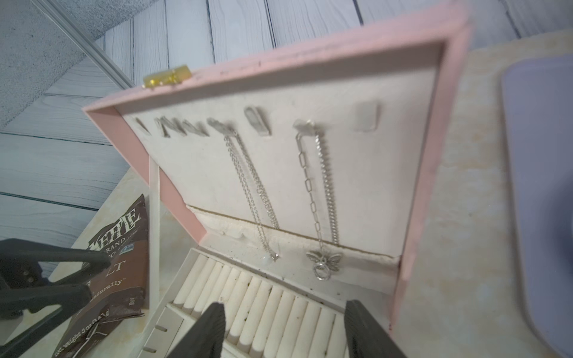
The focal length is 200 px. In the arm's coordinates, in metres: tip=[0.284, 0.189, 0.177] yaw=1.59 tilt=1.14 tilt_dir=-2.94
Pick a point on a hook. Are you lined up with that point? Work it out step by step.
Hook: pixel (220, 126)
Where the gripper would land, going straight down: (326, 325)
Offset right in the picture ≈ -0.026 m
Offset up in the picture ≈ 0.086 m
Picture right, in the arm's axes = (cos(yaw), sin(yaw)) = (cos(1.59), sin(1.59)) = (-0.019, 1.000)
Picture up, in the arm's axes = (-sin(yaw), cos(yaw)) = (-1.000, -0.019)
Move = offset right · picture right + offset up · picture up = -0.026 · (-0.019, 1.000) + 0.086 · (-1.000, -0.019) = (-0.086, -0.028) m
Goal = tip + move = (0.284, 0.189) + (-0.086, -0.028) = (0.198, 0.161) m
Distance to move = √((-0.086)² + (-0.028)²) = 0.090 m
Lined up (within 0.02 m)? 0.090 ≥ 0.02, so no
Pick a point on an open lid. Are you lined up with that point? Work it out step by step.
Open lid: pixel (310, 71)
Where the gripper would land, going straight down: (326, 325)
Offset right in the picture ≈ 0.033 m, after correcting for the viewing angle (in raw pixels, the point is left of the landing spot)
Offset up in the picture ≈ 0.066 m
Picture right, in the arm's axes = (cos(yaw), sin(yaw)) = (cos(1.59), sin(1.59)) = (-0.019, 1.000)
Picture up, in the arm's axes = (-sin(yaw), cos(yaw)) = (-1.000, -0.019)
Move = offset right · picture right + offset up · picture up = 0.033 · (-0.019, 1.000) + 0.066 · (-1.000, -0.019) = (-0.067, 0.032) m
Goal = tip + move = (0.284, 0.189) + (-0.067, 0.032) = (0.217, 0.221) m
Distance to move = √((-0.067)² + 0.032²) = 0.074 m
Lined up (within 0.02 m)? 0.074 ≥ 0.02, so no
